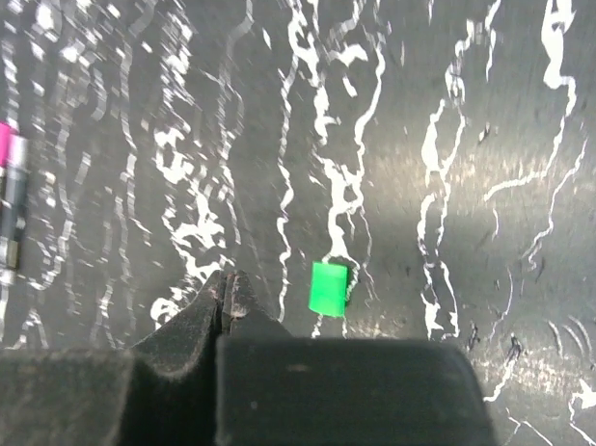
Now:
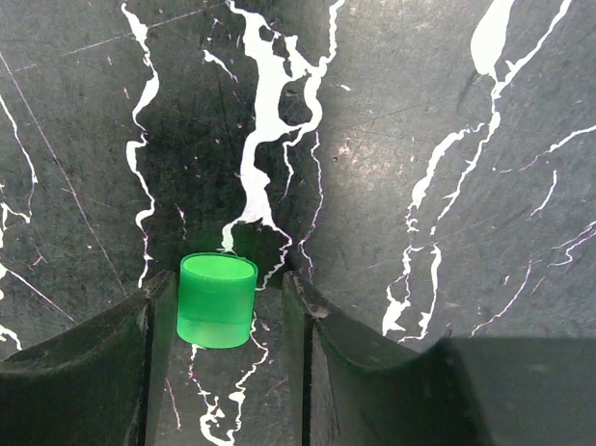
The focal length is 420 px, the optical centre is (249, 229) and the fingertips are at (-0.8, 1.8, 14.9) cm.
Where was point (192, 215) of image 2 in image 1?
[308, 255]
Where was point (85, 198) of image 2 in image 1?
[259, 249]
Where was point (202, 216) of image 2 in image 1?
[312, 255]
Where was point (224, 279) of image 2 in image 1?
[329, 274]
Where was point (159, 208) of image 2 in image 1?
[292, 252]
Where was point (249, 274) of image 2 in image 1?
[342, 272]
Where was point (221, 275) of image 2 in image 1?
[328, 272]
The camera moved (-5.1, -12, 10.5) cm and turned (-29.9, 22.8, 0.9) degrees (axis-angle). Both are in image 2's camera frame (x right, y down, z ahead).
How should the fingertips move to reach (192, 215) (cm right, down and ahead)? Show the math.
Same point in image 1: (308, 255)
Lens distortion: small
With the camera's turn undone = (308, 255) rotated by (29.9, -22.8, -0.9) degrees = (129, 15)
Shift in y = 15 - 215 = -200 px
Pixels from centre = 15 - 229 = -214 px
Depth = (focal length * move down - pixels from centre * move ahead) / shift = (420 * (-12) - (-214) * 10.5) / (-200) = (-5040 - (-2247)) / (-200) = -2793 / (-200) = 14.0 cm
Right of the camera = (x - centre x) * depth / focal length = (192 - 249) * 14.0 / 420 = -1.9 cm
Down from the camera = (y - centre y) * depth / focal length = (215 - 229) * 14.0 / 420 = -0.5 cm
Offset = (right, down, depth) - fingertips = (-1.9, -0.5, 14.0) - (-0.8, 1.8, 14.9) = (-1.1, -2.3, -0.9) cm
Would the fingertips close on that exact spot? no
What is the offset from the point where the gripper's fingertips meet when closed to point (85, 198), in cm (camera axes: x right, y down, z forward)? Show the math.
Same point in image 1: (259, 249)
Lens distortion: small
With the camera's turn undone = (259, 249) rotated by (29.9, -22.8, -0.9) degrees = (68, 3)
Shift in y = 3 - 198 = -195 px
Pixels from centre = 3 - 229 = -226 px
Depth = (focal length * move down - pixels from centre * move ahead) / shift = (420 * (-12) - (-226) * 10.5) / (-195) = (-5040 - (-2373)) / (-195) = -2667 / (-195) = 13.7 cm
Right of the camera = (x - centre x) * depth / focal length = (85 - 249) * 13.7 / 420 = -5.3 cm
Down from the camera = (y - centre y) * depth / focal length = (198 - 229) * 13.7 / 420 = -1.0 cm
Offset = (right, down, depth) - fingertips = (-5.3, -1.0, 13.7) - (-0.8, 1.8, 14.9) = (-4.5, -2.8, -1.2) cm
Would the fingertips close on that exact spot? no
